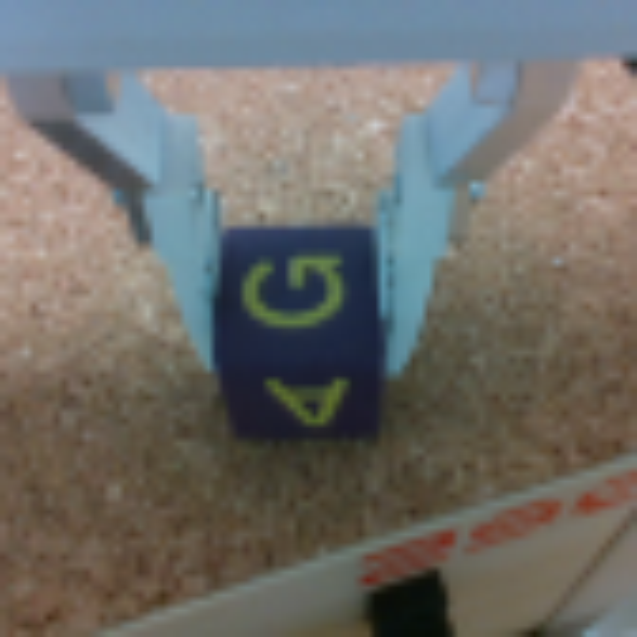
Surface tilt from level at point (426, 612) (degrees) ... 34
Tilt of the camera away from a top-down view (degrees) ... 32
